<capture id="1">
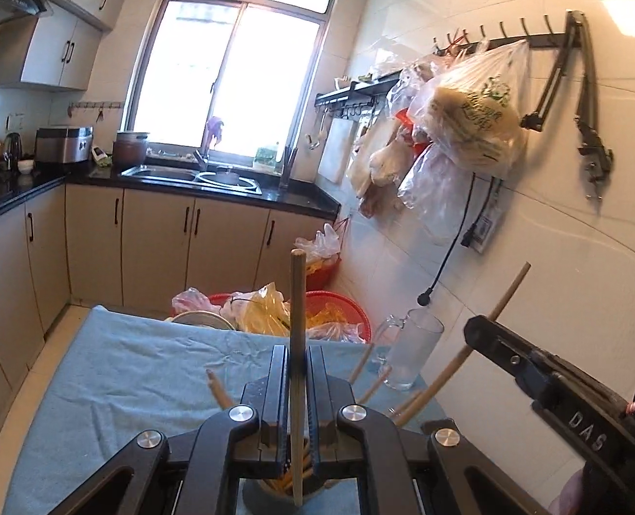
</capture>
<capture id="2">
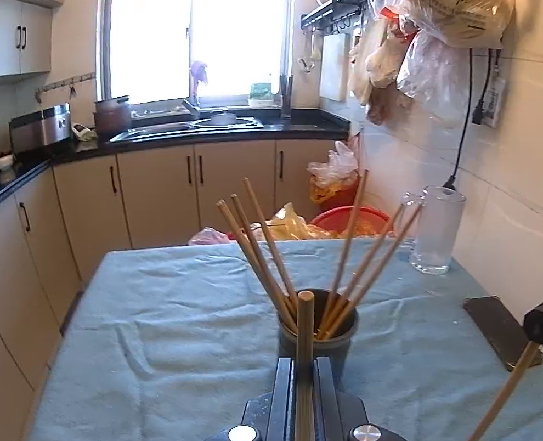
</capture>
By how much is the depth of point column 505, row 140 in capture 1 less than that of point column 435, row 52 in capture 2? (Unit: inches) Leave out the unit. 7.5
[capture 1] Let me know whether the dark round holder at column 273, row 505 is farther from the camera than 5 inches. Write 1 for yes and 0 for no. 1
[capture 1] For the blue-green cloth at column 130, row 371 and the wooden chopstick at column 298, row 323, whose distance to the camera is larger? blue-green cloth
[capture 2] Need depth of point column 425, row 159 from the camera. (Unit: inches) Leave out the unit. 35.8
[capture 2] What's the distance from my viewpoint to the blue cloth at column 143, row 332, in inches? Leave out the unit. 16.7
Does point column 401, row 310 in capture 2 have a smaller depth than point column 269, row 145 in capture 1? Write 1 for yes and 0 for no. 1
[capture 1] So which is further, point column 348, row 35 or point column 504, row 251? point column 348, row 35
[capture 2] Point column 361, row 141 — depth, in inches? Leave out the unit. 54.4
